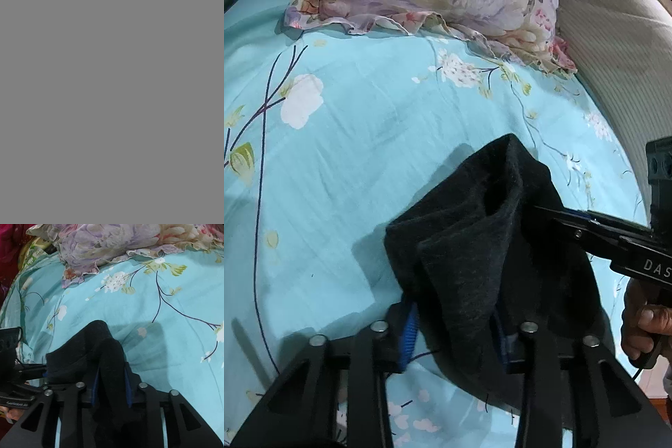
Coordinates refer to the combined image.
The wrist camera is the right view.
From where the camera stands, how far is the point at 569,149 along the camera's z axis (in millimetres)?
257

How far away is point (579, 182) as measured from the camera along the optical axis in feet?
0.858

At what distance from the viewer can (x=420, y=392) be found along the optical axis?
0.100 m

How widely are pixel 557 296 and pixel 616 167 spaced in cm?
36.4

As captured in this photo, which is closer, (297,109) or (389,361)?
(389,361)

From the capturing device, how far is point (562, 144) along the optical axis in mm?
247

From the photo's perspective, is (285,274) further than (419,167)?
No

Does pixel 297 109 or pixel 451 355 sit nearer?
pixel 297 109

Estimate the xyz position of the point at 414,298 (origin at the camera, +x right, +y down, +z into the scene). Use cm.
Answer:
(-1.8, 4.0, 10.9)

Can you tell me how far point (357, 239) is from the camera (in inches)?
4.09

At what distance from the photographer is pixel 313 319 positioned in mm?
82

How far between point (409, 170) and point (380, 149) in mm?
22

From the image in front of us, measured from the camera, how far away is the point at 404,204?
12.3 centimetres

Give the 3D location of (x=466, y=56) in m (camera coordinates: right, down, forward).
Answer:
(0.018, -0.174, 0.171)

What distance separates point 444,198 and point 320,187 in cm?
7.1

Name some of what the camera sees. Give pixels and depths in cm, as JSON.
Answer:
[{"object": "turquoise flowered bedsheet", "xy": [338, 155], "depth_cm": 10.2}, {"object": "dark charcoal pants", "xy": [476, 248], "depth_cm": 8.7}]

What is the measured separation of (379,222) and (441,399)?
0.400 ft

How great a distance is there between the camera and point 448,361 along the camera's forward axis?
0.116m
